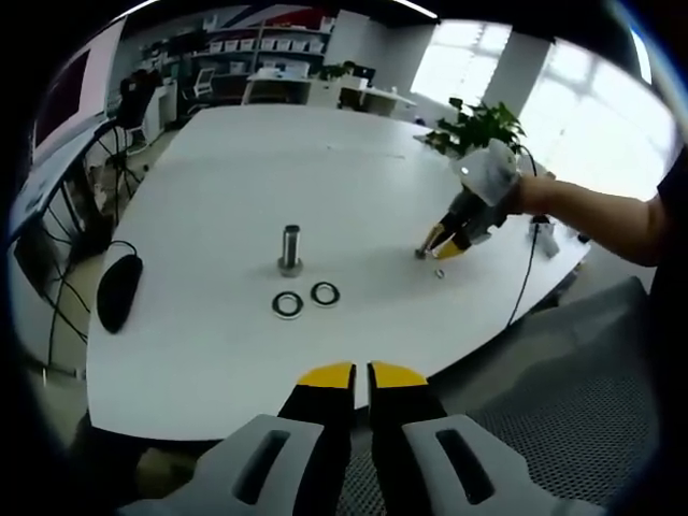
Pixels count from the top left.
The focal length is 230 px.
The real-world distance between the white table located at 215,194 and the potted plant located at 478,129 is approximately 1.046 m.
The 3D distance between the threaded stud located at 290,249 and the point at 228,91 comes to 4.876 m.
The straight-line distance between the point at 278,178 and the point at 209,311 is 0.305 m.
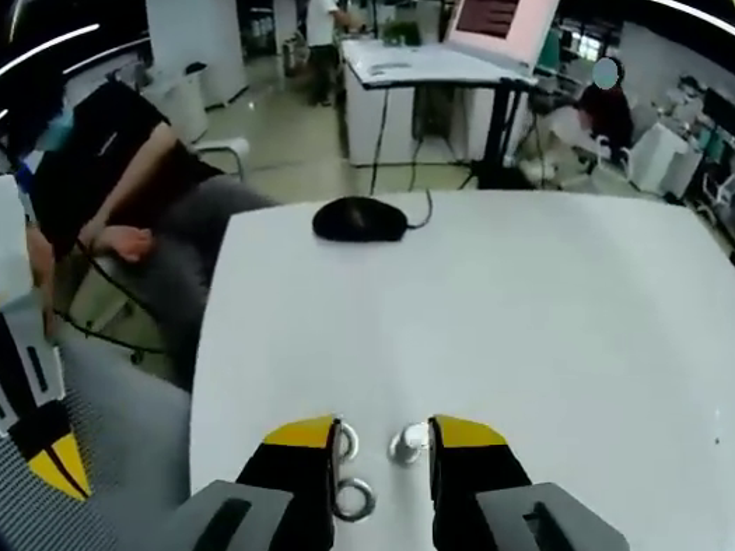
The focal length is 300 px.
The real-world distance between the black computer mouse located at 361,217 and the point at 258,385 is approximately 0.221 m.
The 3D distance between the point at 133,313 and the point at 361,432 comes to 1.594 m.
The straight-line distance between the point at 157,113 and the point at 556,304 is 0.970 m.
